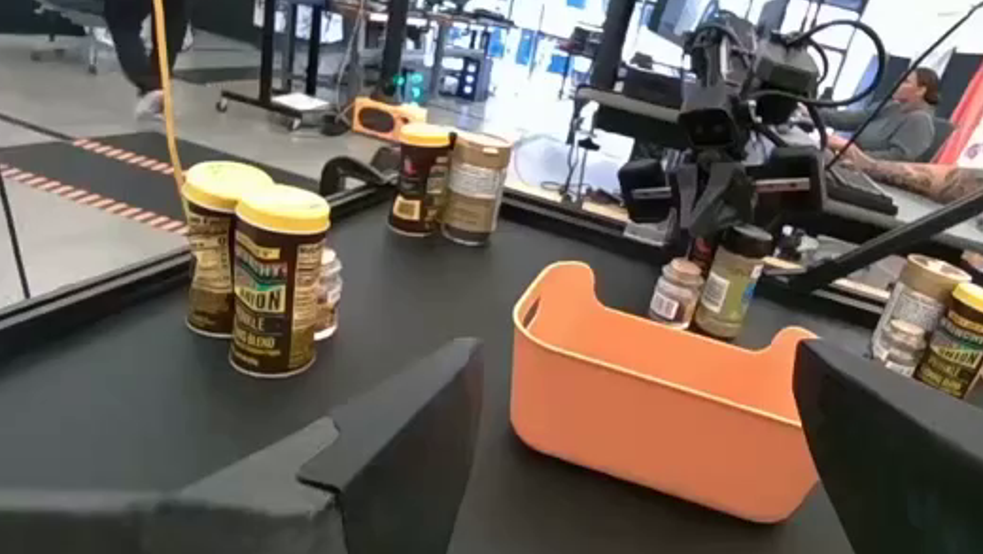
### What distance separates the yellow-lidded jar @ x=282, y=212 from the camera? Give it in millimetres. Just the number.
342

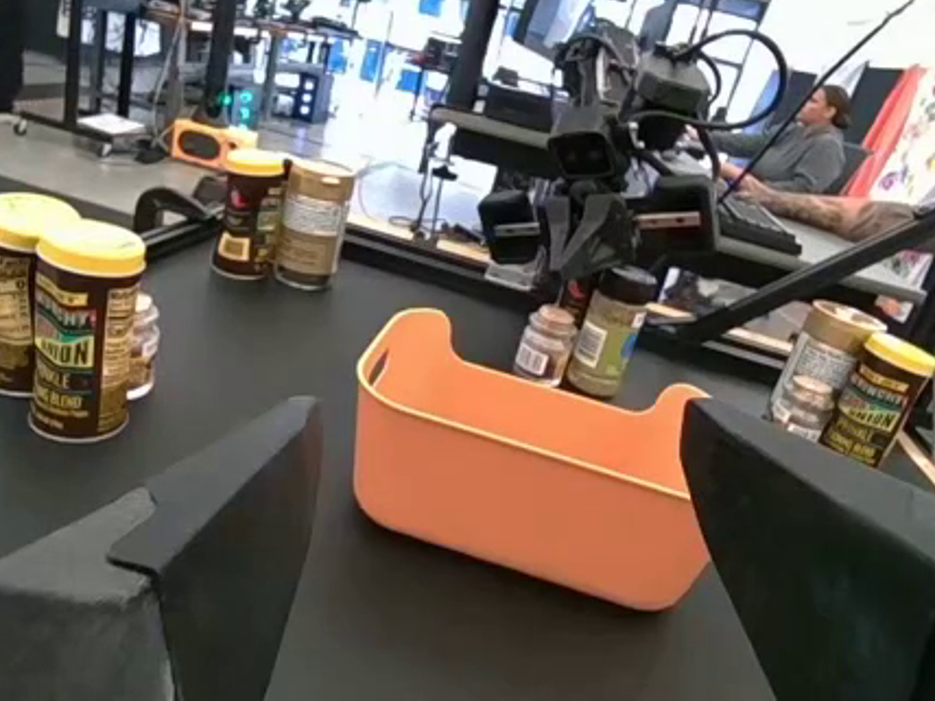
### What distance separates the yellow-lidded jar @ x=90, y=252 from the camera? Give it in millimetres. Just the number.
342

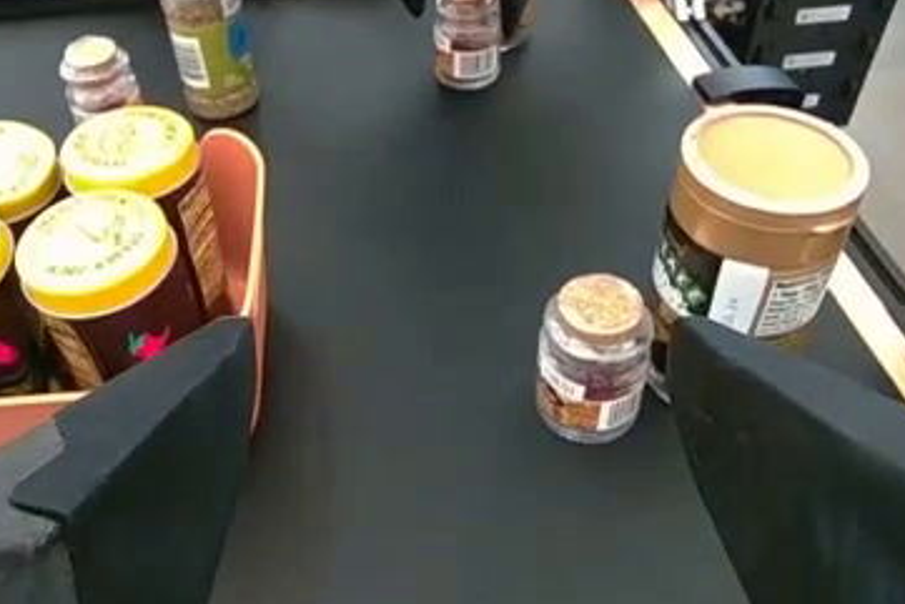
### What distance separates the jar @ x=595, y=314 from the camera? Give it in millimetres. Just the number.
288

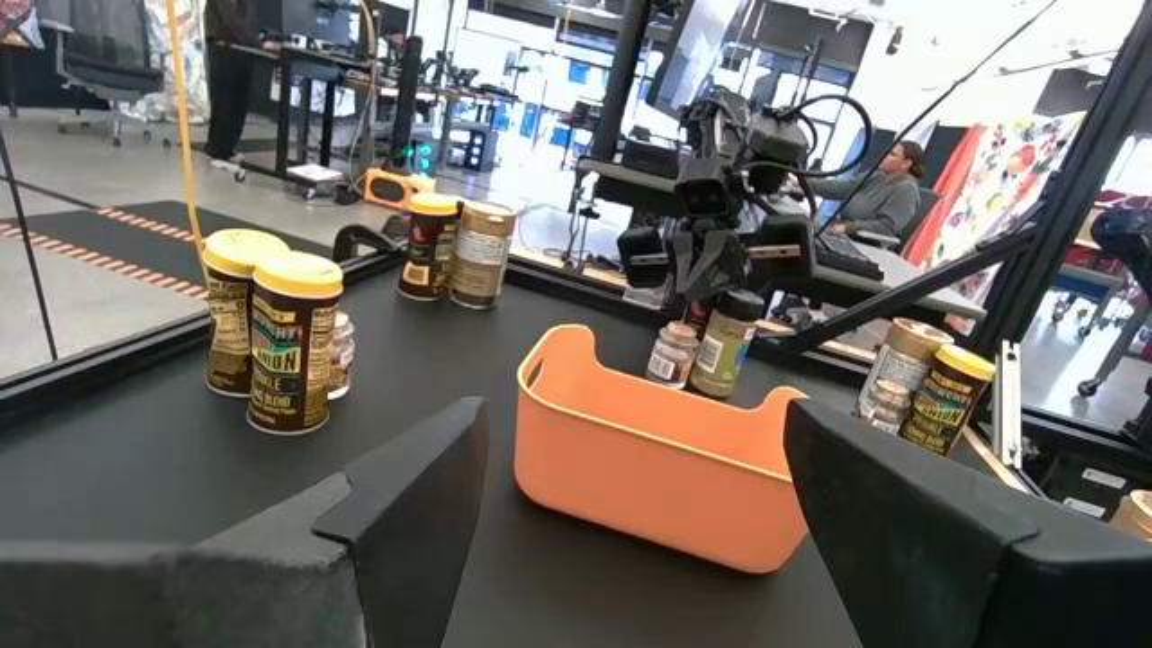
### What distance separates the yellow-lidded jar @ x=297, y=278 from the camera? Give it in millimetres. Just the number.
342

